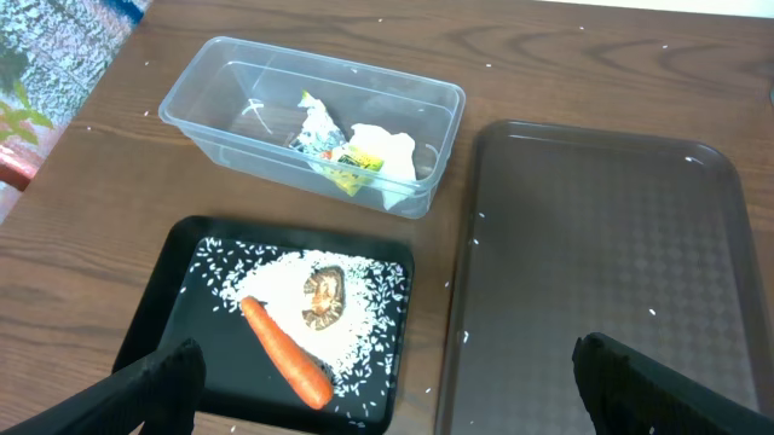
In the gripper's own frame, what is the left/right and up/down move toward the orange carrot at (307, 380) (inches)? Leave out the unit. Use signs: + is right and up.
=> -3.0, -8.8
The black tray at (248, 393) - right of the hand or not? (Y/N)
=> N
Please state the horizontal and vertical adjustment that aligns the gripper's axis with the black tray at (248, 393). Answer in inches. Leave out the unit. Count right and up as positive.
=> -5.5, -9.9
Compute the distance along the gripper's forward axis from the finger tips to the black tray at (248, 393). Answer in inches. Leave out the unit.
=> 7.8
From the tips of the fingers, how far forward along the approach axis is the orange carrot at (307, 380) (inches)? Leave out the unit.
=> 7.4
